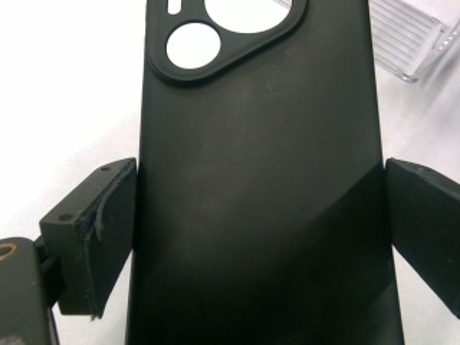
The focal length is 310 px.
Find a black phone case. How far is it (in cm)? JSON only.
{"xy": [263, 268], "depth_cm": 8.3}
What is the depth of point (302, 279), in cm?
8.2
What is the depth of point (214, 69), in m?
0.095
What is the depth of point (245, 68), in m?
0.095
